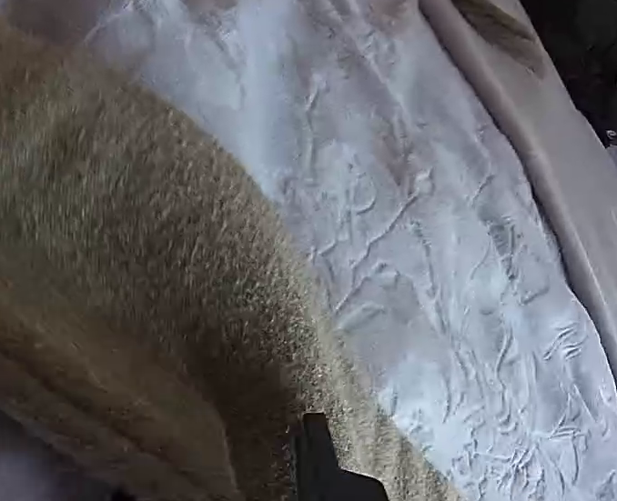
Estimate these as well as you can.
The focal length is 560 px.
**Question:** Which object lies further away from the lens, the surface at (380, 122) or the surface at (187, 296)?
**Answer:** The surface at (380, 122)

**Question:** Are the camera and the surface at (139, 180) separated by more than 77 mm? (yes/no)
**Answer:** Yes

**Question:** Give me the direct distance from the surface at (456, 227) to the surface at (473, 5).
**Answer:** About 297 mm

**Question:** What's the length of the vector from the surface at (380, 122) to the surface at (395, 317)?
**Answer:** About 96 mm

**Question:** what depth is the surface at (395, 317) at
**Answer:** About 212 mm

